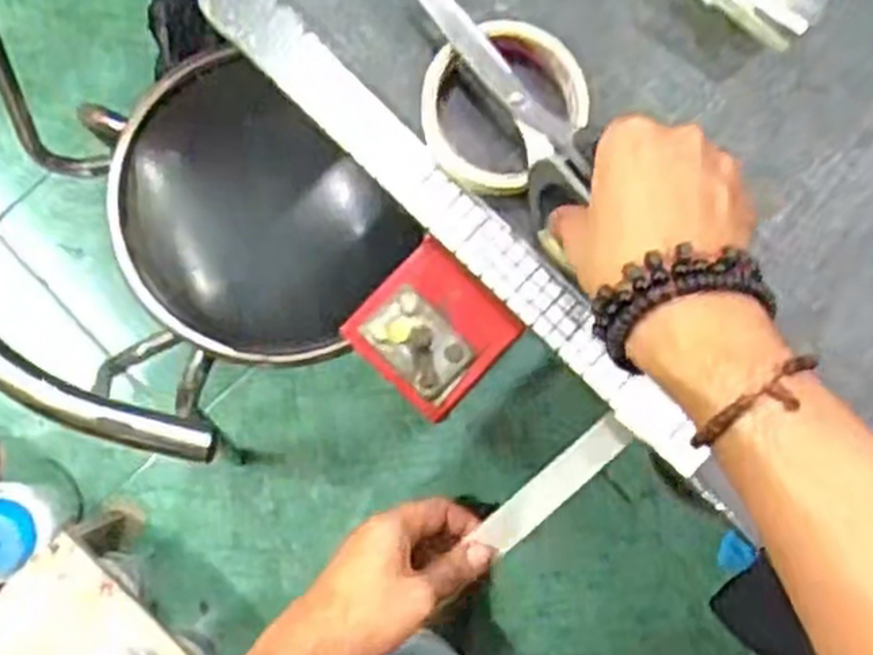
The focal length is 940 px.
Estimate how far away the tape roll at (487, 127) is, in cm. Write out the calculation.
Edges: (504, 19), (504, 195)
True span ~ 9.7 cm
Apparent span = 195 - 19 = 176 px
Depth = focal length * true span / apparent span = 940 * 9.7 / 176 = 51.8 cm
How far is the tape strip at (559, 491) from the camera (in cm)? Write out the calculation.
Edges: (487, 544), (623, 425)
True span ~ 10.8 cm
Apparent span = sqrt((623 - 487)**2 + (544 - 425)**2) = 181 px
Depth = focal length * true span / apparent span = 940 * 10.8 / 181 = 56.1 cm
